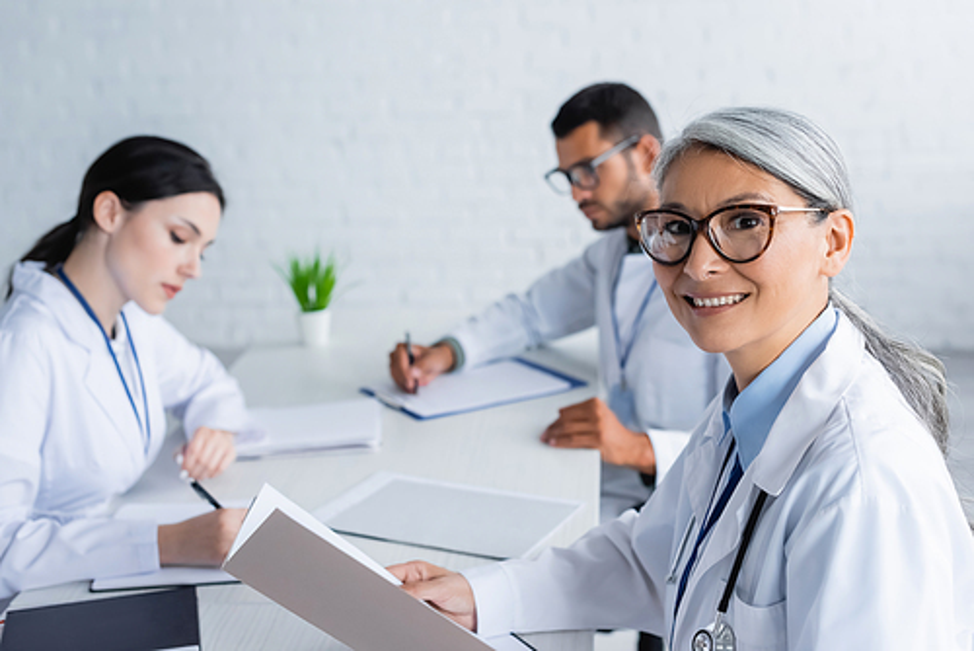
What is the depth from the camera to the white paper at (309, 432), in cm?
176.6
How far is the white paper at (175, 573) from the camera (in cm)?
122.9
